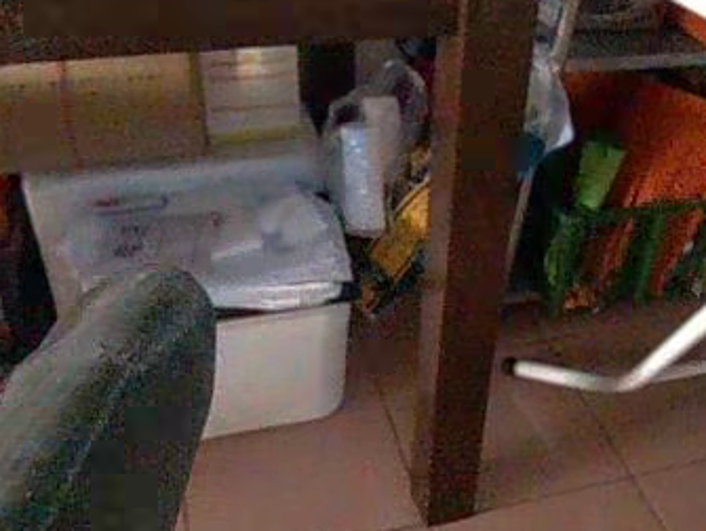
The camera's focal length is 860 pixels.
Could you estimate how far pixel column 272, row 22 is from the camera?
0.606 meters
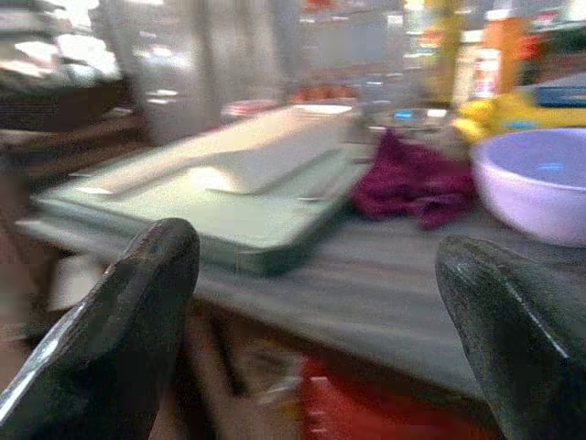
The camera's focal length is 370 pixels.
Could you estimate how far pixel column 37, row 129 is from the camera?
0.914 meters
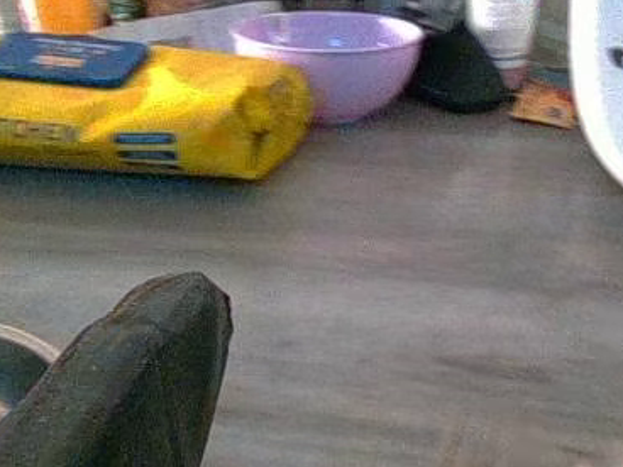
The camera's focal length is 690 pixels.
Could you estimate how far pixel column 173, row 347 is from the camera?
0.079 meters
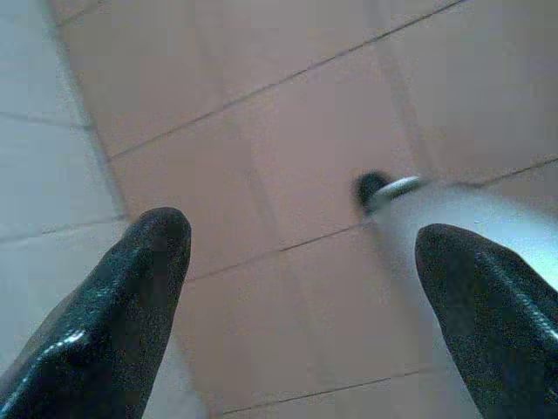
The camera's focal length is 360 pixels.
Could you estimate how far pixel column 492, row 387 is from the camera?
0.070 meters
